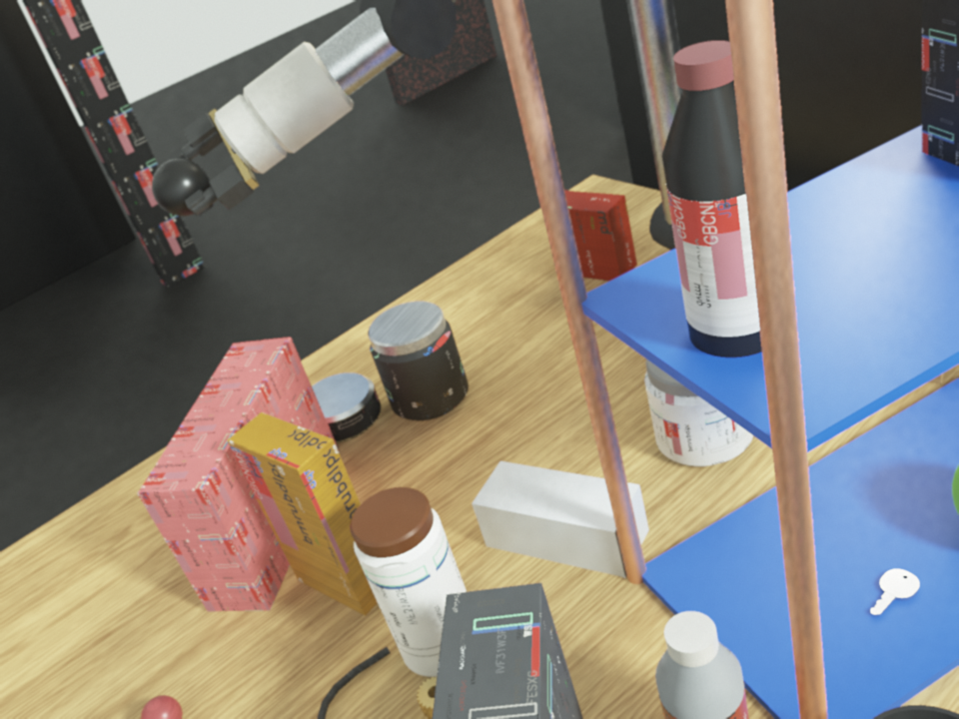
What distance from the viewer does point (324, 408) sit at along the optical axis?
1037mm

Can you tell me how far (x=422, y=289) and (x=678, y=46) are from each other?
1.608 feet

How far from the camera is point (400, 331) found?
0.999m

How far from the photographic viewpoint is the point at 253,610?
0.870 m

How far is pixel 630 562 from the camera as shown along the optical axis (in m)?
0.776

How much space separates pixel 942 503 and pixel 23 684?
78.5 cm

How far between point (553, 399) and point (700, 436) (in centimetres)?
19.7

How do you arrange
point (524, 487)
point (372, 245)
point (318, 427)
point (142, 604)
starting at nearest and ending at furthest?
point (524, 487) → point (142, 604) → point (318, 427) → point (372, 245)

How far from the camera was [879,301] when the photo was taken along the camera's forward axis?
56.6 cm

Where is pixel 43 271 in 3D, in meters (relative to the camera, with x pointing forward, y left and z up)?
(3.154, 1.391, 0.282)

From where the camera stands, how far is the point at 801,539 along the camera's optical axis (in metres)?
0.510

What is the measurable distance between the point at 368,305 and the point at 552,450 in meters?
1.669

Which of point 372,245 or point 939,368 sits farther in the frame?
point 372,245

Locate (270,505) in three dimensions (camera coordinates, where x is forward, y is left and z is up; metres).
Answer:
(0.821, 0.174, -0.121)

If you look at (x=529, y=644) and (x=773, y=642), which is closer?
(x=529, y=644)

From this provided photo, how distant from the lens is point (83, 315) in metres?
2.935

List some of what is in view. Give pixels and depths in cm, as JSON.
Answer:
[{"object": "jar", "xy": [418, 360], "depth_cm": 98.7}, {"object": "ball", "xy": [178, 185], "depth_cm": 72.5}]

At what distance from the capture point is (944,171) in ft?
2.180
